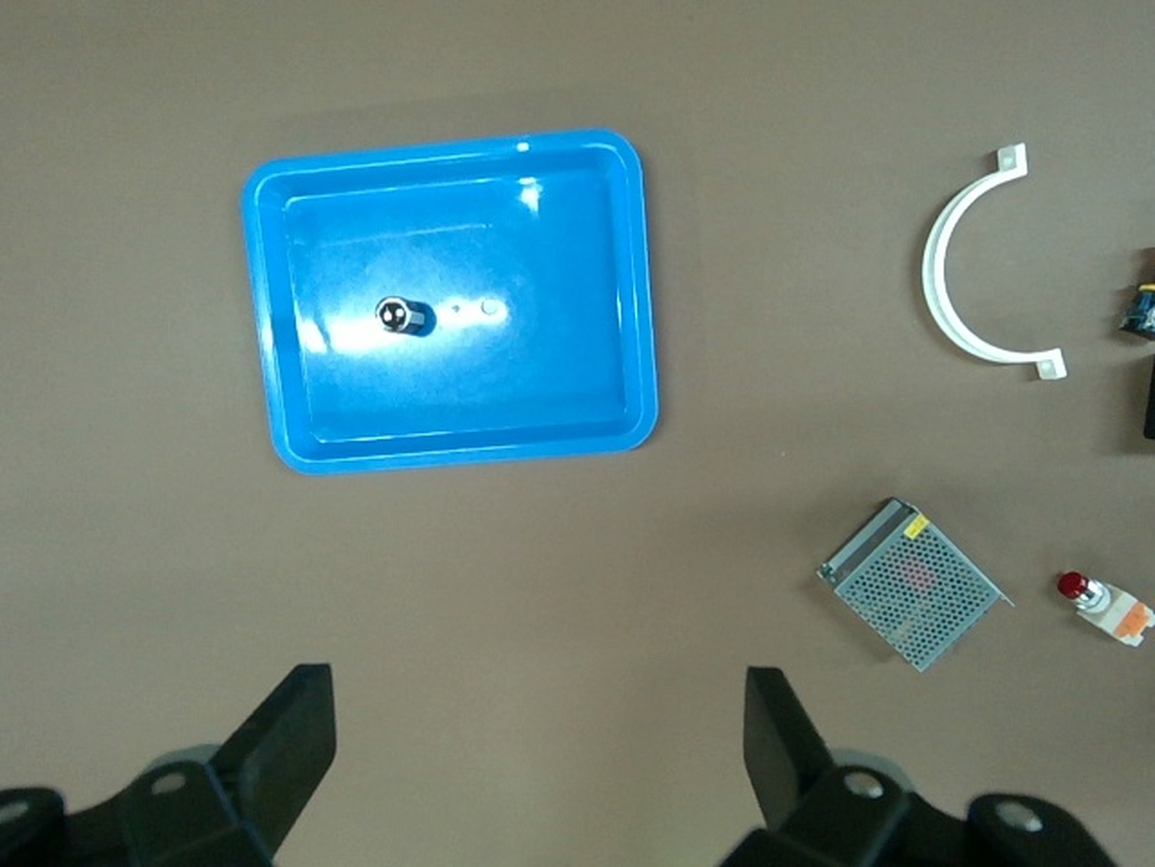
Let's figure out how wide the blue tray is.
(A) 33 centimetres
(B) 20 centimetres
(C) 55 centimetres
(A) 33 centimetres
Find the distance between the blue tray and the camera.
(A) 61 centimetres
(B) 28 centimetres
(A) 61 centimetres
